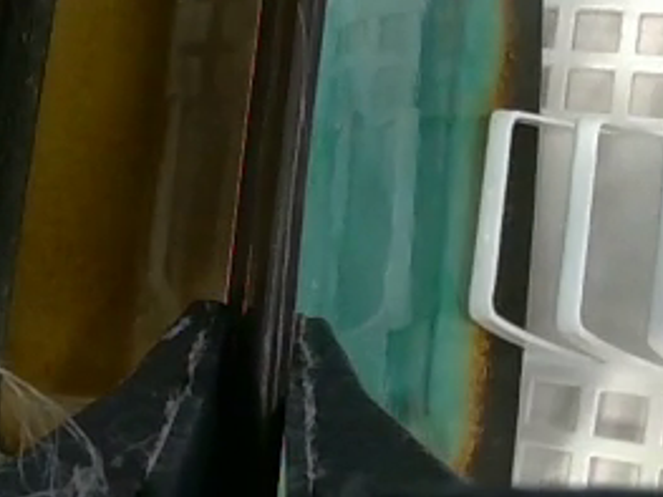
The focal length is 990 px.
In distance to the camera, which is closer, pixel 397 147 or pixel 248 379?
pixel 248 379

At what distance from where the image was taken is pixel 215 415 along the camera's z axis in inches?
4.31

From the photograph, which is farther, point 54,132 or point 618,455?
point 618,455

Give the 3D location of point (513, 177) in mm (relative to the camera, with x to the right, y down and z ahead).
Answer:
(51, -20, 284)

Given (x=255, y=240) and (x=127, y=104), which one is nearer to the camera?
(x=255, y=240)

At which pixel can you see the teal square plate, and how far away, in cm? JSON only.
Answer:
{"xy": [412, 114], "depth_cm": 22.3}

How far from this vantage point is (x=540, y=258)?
0.998 feet

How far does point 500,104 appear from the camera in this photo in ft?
0.930

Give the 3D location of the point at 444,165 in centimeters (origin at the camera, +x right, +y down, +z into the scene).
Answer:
(2.8, -2.1, 24.8)

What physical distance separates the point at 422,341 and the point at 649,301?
93mm

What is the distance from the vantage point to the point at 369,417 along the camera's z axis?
99 millimetres

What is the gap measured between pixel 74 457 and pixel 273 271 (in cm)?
4.0

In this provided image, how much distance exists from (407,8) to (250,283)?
0.355 ft

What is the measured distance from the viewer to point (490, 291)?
0.907 ft

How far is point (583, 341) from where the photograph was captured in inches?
11.65

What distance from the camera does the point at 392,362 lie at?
0.222 m

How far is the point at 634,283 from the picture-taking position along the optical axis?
30.0 cm

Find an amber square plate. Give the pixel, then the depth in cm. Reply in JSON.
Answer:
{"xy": [122, 39], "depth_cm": 17.1}

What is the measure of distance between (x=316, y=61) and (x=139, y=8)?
61 mm
